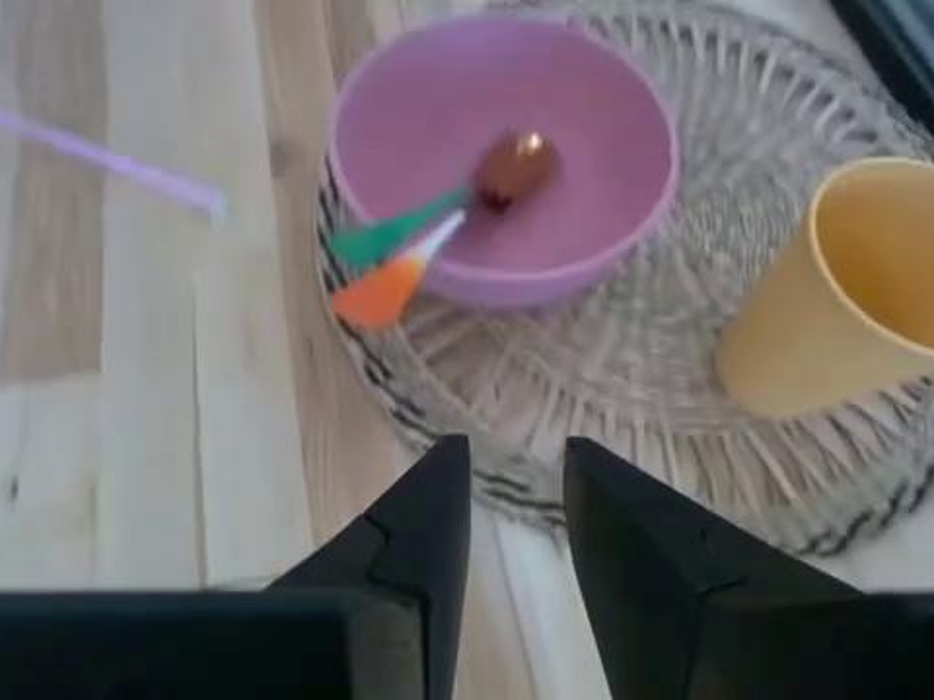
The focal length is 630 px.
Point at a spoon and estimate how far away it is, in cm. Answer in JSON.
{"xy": [520, 158], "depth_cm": 32.3}
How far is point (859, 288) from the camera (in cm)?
27.1
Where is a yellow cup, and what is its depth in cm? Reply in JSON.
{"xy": [896, 298], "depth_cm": 26.0}
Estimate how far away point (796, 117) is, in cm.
39.6
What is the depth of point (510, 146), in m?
0.33
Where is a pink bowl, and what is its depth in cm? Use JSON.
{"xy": [485, 76], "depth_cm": 31.9}
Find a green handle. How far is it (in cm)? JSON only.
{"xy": [364, 245], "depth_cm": 23.8}
